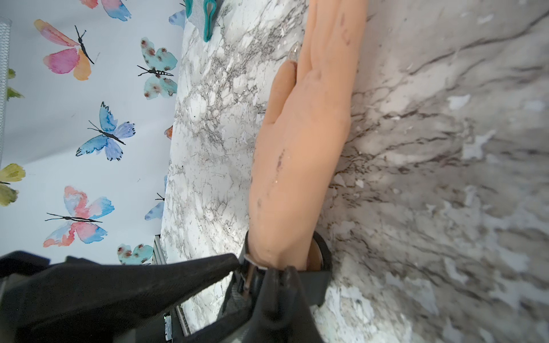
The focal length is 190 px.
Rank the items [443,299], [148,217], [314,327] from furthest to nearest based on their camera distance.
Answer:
[148,217], [443,299], [314,327]

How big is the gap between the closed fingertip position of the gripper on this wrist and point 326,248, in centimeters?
4.1

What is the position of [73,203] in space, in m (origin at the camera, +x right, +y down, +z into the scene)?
(-0.532, 0.080, 0.502)

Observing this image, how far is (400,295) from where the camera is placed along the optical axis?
0.095 metres

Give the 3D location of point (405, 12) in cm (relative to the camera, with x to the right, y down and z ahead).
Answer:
(7.0, -7.9, 10.3)

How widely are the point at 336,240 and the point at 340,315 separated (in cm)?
4.1

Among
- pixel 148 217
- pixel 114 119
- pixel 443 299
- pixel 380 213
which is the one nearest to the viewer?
pixel 443 299

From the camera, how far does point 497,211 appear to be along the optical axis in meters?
0.073

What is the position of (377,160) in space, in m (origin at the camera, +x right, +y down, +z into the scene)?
(0.057, -0.005, 0.108)

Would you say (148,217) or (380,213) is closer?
(380,213)

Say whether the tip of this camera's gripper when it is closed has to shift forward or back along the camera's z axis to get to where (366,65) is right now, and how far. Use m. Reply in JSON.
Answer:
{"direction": "forward", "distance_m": 0.022}

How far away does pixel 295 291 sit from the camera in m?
0.077

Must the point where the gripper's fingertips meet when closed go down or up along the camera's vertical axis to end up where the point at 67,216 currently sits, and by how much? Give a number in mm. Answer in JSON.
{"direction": "down", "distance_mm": 61}

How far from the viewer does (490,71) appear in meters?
0.077

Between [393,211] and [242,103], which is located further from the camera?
[242,103]

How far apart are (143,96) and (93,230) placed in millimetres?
378

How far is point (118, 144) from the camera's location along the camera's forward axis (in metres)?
0.542

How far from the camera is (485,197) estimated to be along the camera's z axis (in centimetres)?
7.6

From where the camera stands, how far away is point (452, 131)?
0.085m

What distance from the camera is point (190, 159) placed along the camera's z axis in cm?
39.3

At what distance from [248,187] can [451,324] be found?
174 mm

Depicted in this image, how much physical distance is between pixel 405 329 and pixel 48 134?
727mm

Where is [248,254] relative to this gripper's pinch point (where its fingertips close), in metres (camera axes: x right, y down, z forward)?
(-0.015, -0.009, 0.005)

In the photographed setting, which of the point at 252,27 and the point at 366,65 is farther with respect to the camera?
the point at 252,27

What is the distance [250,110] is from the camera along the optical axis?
222 mm

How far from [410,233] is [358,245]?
29 mm
